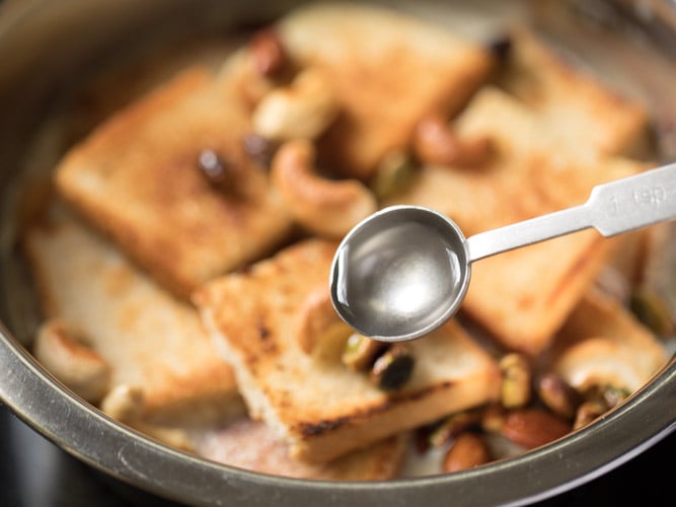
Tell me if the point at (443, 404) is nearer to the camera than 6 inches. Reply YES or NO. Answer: NO
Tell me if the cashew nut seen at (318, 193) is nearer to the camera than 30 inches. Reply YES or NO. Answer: YES
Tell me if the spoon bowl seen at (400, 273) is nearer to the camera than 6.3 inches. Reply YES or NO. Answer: NO
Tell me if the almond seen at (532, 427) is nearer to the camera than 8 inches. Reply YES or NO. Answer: NO
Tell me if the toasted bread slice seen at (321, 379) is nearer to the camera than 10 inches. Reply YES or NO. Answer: NO
